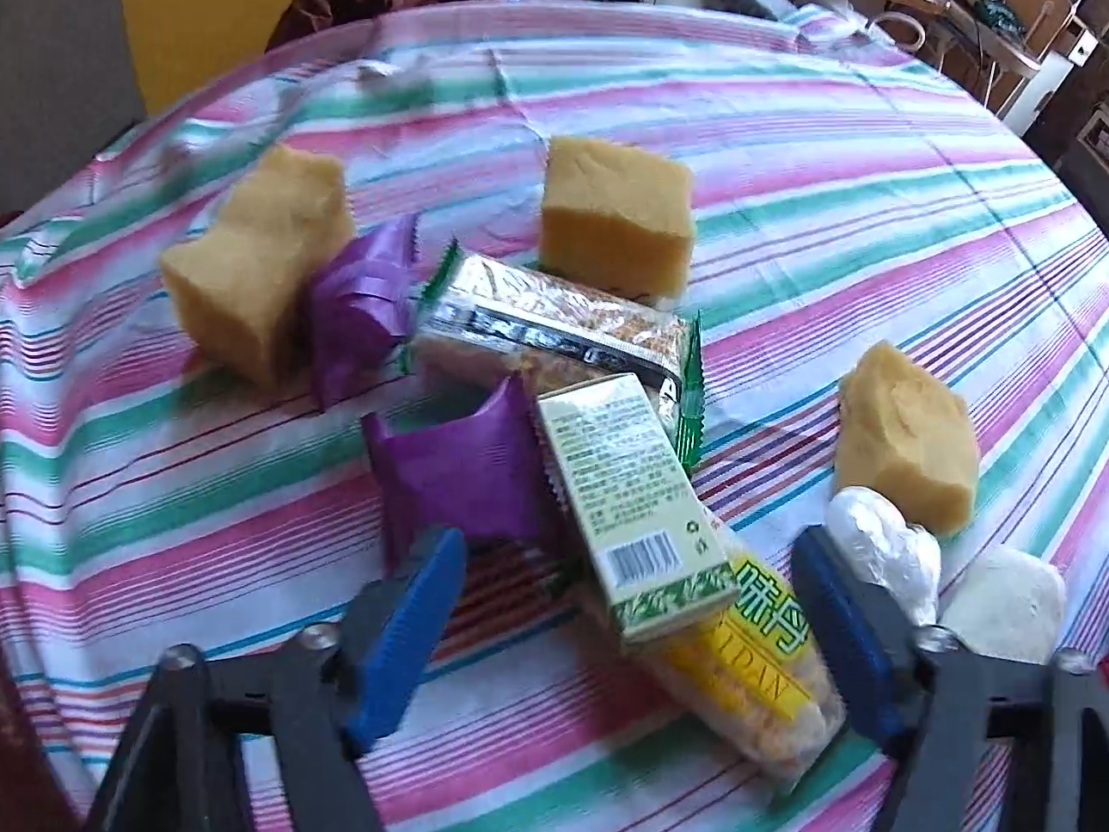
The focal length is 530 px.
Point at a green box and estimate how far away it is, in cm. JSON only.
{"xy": [629, 498], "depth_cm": 12.8}
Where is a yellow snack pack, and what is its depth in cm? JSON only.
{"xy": [759, 680], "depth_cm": 13.5}
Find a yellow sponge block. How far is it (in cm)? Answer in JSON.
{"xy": [256, 265], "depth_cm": 14.0}
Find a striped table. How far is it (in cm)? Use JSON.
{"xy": [929, 232], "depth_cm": 29.5}
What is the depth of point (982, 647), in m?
0.132
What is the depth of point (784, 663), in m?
0.138
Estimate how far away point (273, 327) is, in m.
0.143
